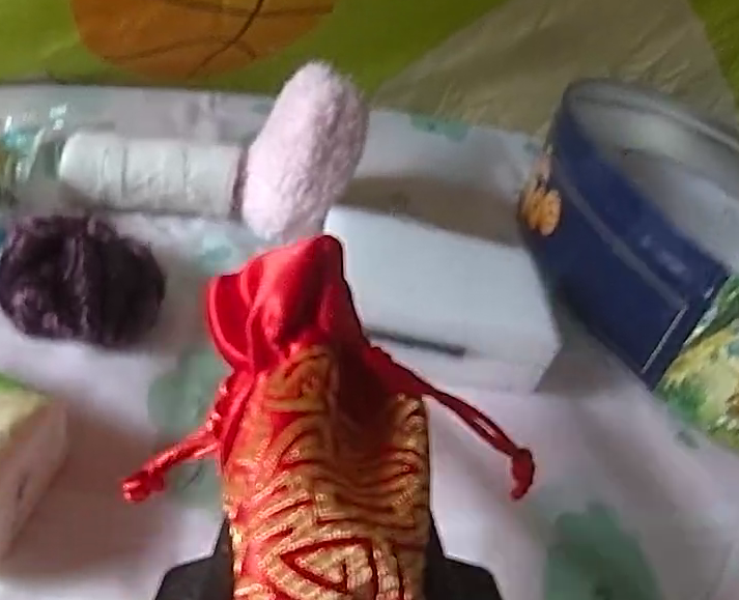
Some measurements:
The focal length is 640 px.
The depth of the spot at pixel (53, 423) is 152 mm.
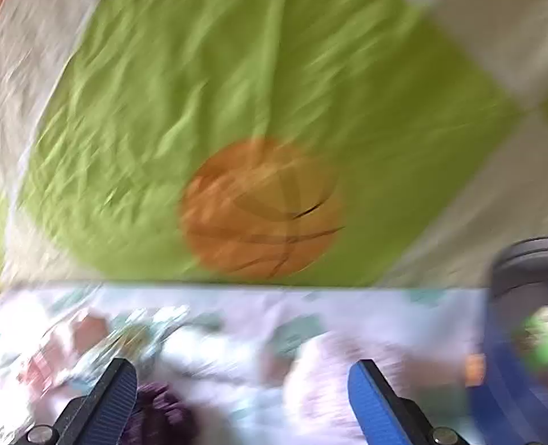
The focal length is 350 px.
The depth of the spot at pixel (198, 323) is 316 mm.
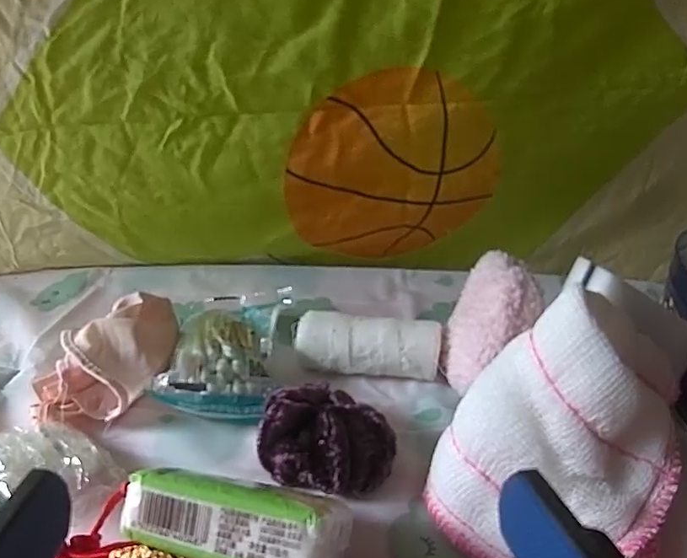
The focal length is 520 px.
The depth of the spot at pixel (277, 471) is 203 mm.
